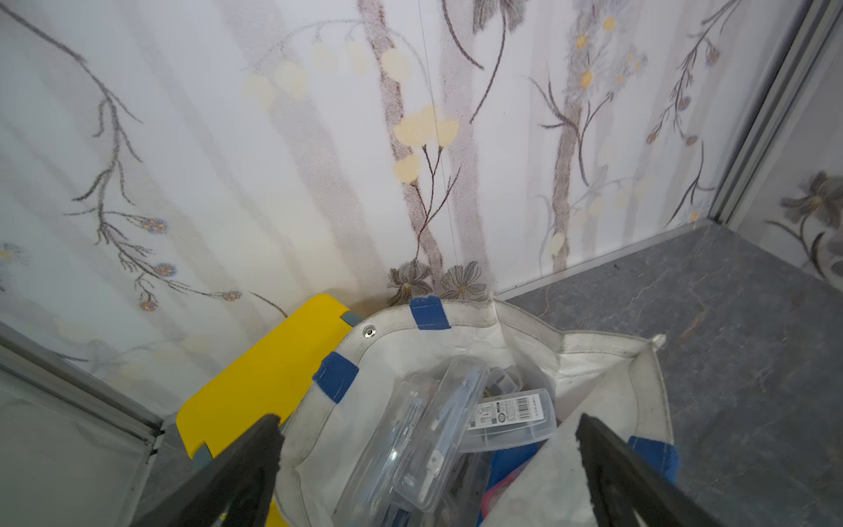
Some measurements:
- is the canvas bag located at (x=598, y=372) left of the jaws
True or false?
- false
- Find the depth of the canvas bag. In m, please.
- 0.260 meters
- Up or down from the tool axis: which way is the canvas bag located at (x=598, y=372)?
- down
